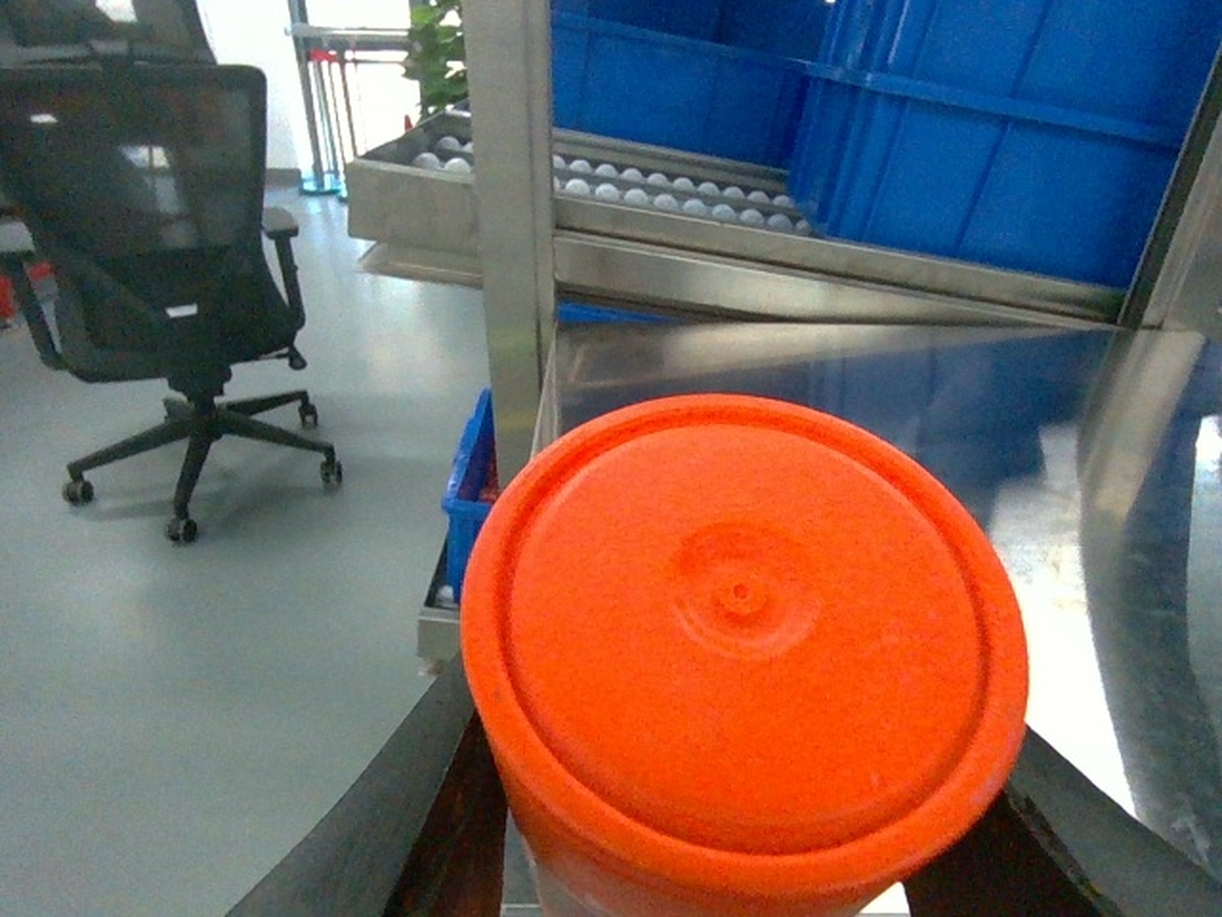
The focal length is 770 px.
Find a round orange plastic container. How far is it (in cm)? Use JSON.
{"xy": [743, 640], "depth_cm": 6.5}
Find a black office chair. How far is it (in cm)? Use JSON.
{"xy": [163, 251], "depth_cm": 160.9}
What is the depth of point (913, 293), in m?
0.75
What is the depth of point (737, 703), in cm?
6.4
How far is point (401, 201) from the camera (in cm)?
71.1
